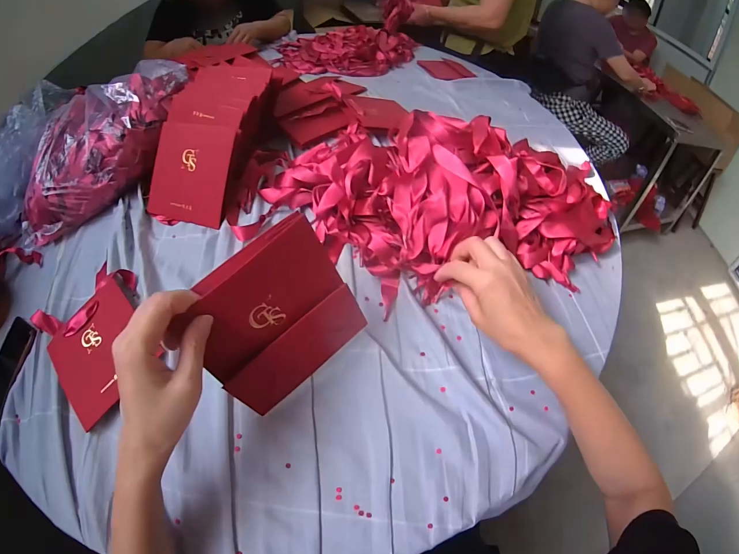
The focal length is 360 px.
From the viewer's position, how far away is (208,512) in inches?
9.88

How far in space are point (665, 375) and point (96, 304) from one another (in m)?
1.932

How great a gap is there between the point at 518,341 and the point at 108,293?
462 millimetres

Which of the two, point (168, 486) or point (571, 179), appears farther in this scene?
point (571, 179)

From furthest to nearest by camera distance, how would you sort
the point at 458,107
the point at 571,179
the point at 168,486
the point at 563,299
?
the point at 458,107
the point at 571,179
the point at 563,299
the point at 168,486

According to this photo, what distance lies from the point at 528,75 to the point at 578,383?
5.079ft

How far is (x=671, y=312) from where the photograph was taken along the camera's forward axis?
4.340ft

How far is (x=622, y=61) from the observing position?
0.965 metres

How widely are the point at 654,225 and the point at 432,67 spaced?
1540 mm

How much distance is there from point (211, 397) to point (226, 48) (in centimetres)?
68.9

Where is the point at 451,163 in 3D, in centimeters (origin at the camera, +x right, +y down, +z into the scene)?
(9.4, -13.2, 39.5)

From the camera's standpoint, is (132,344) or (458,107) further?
(458,107)

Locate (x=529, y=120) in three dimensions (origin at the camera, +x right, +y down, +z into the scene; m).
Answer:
(0.352, -0.353, 0.688)

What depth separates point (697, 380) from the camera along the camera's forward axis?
110.8cm

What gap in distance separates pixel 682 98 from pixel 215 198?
2266 mm

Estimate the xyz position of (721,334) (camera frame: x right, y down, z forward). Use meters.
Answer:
(1.918, 0.318, 1.218)

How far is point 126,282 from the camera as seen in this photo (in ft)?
1.323

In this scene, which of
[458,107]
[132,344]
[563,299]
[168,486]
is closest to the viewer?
[132,344]

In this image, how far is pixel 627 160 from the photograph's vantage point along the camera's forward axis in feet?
5.705

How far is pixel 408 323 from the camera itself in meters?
0.379

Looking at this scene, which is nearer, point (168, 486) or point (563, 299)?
point (168, 486)

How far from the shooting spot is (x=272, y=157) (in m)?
0.529

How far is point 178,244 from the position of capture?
43.9 centimetres
